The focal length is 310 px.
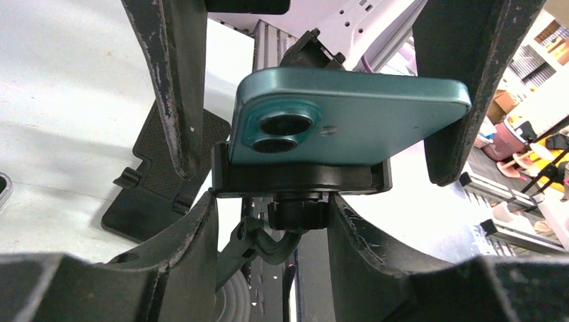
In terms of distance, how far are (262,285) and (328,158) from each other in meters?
0.253

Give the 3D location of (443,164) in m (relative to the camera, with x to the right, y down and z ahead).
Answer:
(0.056, 0.001, 0.108)

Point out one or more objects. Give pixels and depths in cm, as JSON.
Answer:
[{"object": "teal phone", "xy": [350, 116], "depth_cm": 8.8}, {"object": "phone stand", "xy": [300, 179], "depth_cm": 11.9}]

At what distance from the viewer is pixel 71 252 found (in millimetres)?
261

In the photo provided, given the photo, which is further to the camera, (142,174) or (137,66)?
(137,66)

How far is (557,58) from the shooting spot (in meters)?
3.226

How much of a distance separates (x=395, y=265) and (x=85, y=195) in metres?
0.318

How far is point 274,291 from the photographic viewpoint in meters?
0.328

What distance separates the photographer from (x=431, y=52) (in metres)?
0.118

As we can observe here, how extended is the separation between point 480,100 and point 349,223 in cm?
5.7

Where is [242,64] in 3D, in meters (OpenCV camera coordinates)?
(-0.077, -0.177, 0.555)

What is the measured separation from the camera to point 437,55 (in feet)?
0.372

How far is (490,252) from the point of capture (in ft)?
1.902

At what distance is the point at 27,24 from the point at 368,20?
423 millimetres

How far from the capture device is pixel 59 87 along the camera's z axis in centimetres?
34.8

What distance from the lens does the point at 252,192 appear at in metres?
0.118

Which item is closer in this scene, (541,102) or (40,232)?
(40,232)

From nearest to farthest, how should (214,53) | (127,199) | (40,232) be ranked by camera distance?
(40,232), (127,199), (214,53)
